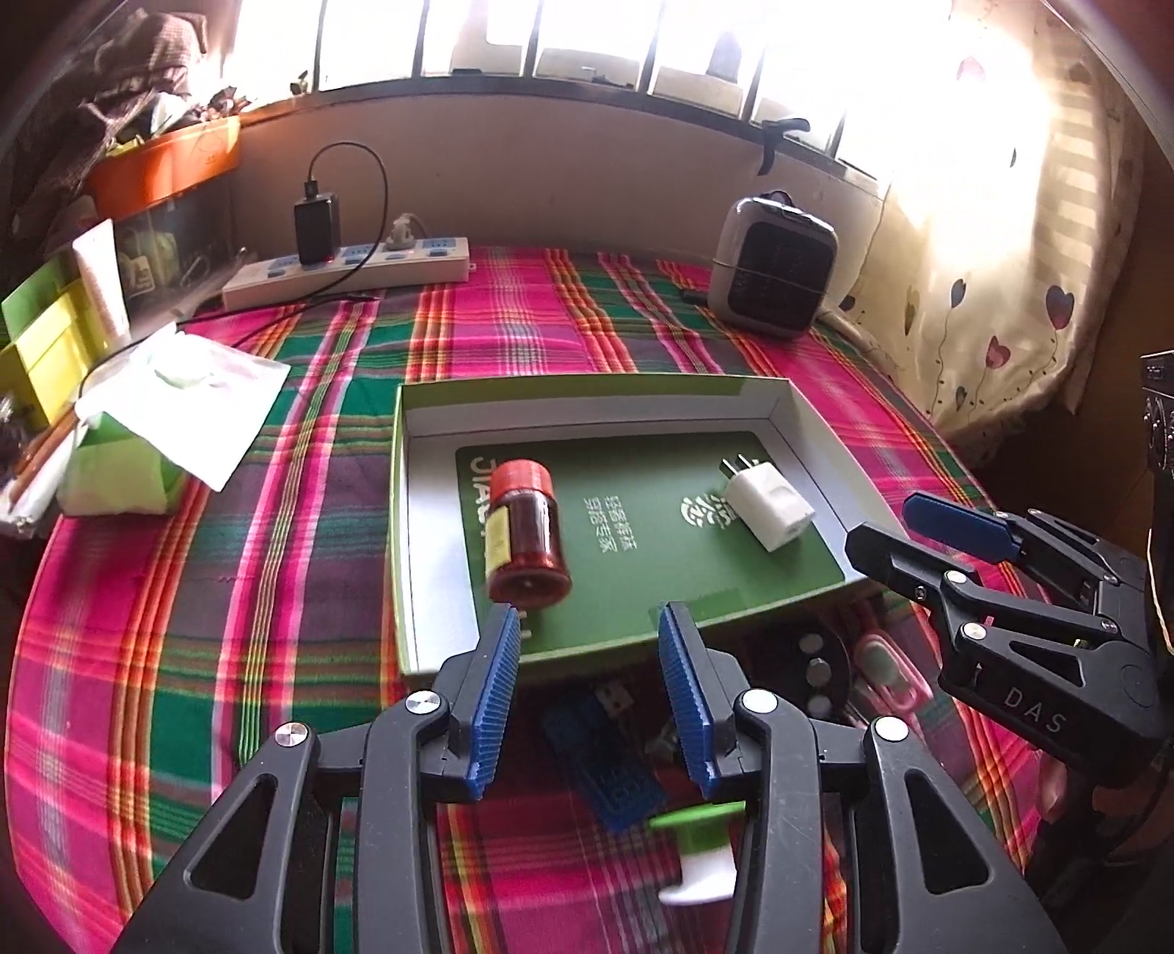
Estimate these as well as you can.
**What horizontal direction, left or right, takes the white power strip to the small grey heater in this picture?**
right

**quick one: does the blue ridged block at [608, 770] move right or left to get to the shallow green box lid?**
left

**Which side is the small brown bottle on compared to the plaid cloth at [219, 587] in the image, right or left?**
right

